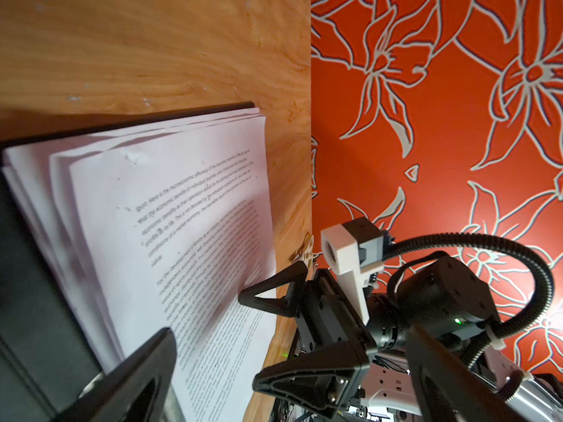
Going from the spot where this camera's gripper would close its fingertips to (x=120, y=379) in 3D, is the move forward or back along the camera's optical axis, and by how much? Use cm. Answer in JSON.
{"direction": "back", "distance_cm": 2.6}

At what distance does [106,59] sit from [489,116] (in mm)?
685

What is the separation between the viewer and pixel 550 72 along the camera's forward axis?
447 millimetres

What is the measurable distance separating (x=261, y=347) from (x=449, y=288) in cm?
24.2

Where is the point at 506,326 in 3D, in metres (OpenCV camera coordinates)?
(0.190, 0.091, 0.196)

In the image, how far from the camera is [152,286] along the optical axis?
14.3 cm

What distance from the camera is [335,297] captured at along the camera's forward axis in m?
0.239

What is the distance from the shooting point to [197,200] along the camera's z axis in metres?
0.181

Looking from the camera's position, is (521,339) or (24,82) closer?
(24,82)

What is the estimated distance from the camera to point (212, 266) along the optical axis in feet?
0.675

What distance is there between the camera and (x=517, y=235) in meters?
0.570

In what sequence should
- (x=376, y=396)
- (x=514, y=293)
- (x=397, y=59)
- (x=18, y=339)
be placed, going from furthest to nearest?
(x=514, y=293) → (x=397, y=59) → (x=376, y=396) → (x=18, y=339)

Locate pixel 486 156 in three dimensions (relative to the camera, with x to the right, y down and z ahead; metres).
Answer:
(0.478, -0.120, 0.532)

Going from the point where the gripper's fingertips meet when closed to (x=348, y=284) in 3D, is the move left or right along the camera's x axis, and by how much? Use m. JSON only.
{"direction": "right", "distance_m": 0.060}

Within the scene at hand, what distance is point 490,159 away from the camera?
1.744ft

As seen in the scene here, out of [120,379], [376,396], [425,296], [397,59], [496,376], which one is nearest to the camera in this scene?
[120,379]

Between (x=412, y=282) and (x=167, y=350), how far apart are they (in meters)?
0.233

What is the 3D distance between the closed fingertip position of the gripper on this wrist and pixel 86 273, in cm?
9.1

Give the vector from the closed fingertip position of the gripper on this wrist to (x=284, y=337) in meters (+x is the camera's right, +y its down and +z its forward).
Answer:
(0.004, 0.175, 0.360)

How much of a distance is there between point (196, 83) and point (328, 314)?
0.215 metres

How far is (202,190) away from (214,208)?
21 mm

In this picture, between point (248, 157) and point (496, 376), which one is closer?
point (248, 157)

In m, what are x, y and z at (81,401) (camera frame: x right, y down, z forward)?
(-0.051, 0.045, 0.063)

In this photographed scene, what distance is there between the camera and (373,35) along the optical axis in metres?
0.519

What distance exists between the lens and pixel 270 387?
188 millimetres

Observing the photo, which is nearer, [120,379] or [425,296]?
[120,379]

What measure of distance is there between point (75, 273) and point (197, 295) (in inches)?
3.73
